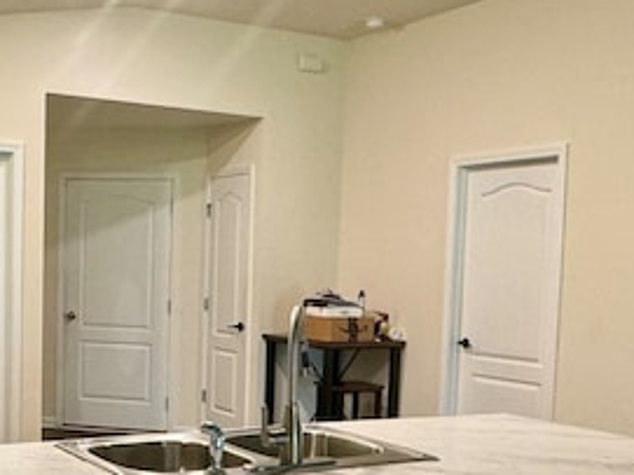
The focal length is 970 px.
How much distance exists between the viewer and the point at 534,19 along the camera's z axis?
542 centimetres

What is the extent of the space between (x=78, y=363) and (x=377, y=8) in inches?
141

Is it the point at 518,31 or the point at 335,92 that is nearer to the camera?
the point at 518,31

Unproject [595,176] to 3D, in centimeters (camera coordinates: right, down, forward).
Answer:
(137, -29, 506)

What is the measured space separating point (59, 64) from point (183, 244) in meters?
2.00

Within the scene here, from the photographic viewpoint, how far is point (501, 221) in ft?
18.3

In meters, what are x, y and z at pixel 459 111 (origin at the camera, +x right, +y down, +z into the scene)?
(0.81, -0.72, 5.85)

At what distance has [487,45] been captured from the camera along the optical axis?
5698 mm

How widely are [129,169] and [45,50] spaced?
187 cm

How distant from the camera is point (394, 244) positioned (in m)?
6.27

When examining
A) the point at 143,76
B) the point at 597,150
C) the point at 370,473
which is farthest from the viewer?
the point at 143,76

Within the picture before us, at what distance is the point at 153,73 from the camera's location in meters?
6.05

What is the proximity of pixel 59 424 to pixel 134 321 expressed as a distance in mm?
1055

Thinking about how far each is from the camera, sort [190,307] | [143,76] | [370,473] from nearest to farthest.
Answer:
[370,473] < [143,76] < [190,307]

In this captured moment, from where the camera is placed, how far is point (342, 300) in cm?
620

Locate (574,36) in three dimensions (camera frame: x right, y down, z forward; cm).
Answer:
(128, -100, 521)

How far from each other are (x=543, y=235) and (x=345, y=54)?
2.15 m

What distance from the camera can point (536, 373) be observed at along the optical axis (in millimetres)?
5334

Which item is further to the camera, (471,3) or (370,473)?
(471,3)

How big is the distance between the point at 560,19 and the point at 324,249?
221 cm

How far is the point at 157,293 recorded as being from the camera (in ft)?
24.2

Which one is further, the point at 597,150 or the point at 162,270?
the point at 162,270

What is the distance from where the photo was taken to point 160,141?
7412 millimetres
